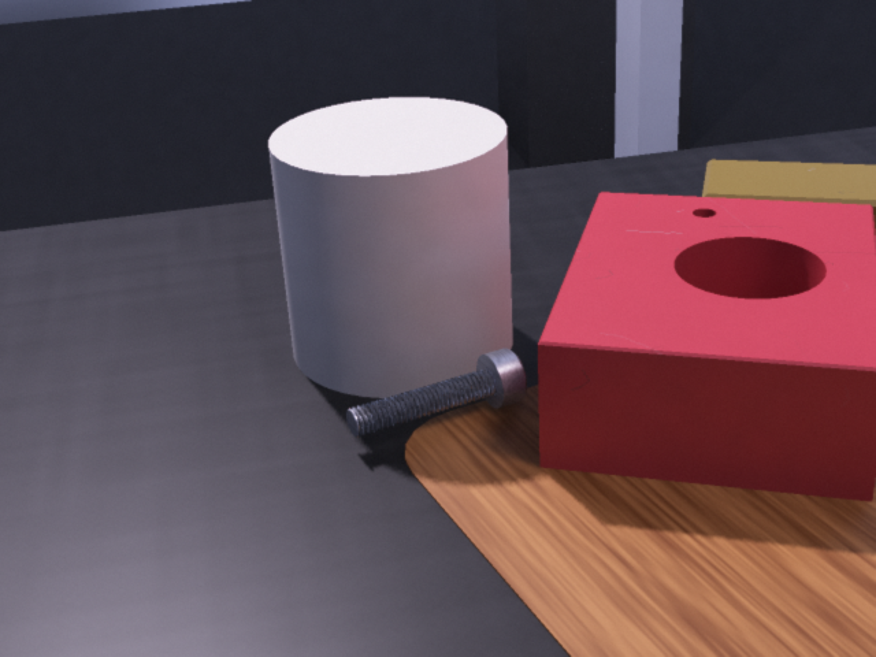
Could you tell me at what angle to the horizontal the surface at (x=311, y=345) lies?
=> Approximately 90 degrees
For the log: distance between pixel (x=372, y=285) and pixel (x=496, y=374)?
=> Approximately 30 mm
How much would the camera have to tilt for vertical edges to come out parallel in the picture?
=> Approximately 27 degrees
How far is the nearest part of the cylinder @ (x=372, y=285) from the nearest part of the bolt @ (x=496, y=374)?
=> Approximately 5 mm
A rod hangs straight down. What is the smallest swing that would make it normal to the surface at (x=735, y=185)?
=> Approximately 0 degrees
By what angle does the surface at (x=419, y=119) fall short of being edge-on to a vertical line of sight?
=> Approximately 90 degrees
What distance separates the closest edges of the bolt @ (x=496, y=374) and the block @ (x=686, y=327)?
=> Approximately 6 mm
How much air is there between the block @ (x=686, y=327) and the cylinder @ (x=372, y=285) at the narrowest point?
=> Approximately 15 mm
